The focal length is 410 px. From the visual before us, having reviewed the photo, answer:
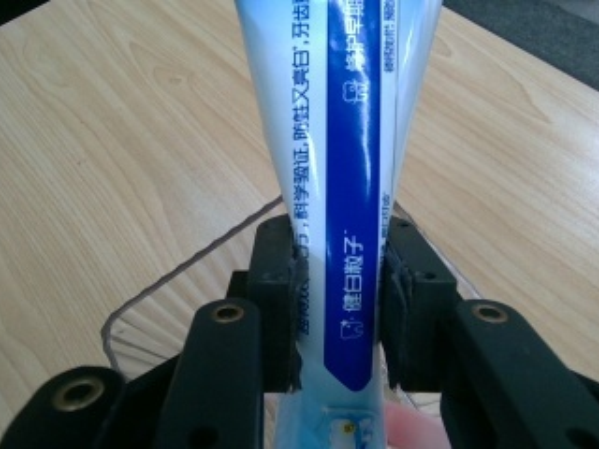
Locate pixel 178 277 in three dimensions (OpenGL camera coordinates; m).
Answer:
(-0.069, -0.030, -0.231)

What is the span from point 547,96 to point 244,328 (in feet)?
0.97

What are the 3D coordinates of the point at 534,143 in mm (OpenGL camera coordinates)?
(151, 52, -261)

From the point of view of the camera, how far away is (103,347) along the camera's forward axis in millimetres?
216

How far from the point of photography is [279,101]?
0.286ft

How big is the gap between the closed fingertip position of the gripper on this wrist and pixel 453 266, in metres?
0.14

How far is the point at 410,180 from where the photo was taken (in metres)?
0.25

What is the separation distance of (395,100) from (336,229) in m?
0.03

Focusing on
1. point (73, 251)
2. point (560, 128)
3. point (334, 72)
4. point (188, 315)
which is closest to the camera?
point (334, 72)

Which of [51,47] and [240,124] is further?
[51,47]

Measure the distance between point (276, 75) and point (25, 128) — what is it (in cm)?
28.3

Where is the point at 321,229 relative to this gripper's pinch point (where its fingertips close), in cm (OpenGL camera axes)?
(-0.4, 0.5, 2.5)

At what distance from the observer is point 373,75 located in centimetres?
8.3

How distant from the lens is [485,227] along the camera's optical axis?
23.6cm

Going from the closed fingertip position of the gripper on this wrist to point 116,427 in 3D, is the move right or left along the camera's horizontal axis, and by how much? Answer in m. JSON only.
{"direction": "left", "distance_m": 0.032}

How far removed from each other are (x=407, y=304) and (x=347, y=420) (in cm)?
2.9

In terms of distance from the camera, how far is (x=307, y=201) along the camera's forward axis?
0.09m

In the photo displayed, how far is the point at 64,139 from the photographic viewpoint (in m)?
0.28

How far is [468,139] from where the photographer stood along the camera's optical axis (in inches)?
10.41

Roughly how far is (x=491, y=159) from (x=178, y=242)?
0.657ft

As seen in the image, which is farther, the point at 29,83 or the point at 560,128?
the point at 29,83

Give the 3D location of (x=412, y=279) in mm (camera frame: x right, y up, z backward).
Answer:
(21, -10, -76)

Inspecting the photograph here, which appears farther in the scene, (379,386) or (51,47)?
(51,47)

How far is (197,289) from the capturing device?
0.23 metres

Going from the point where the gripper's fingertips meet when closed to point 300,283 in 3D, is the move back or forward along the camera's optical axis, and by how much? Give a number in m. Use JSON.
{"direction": "back", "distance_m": 0.024}

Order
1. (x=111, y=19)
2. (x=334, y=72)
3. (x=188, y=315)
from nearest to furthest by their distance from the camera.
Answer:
(x=334, y=72) < (x=188, y=315) < (x=111, y=19)
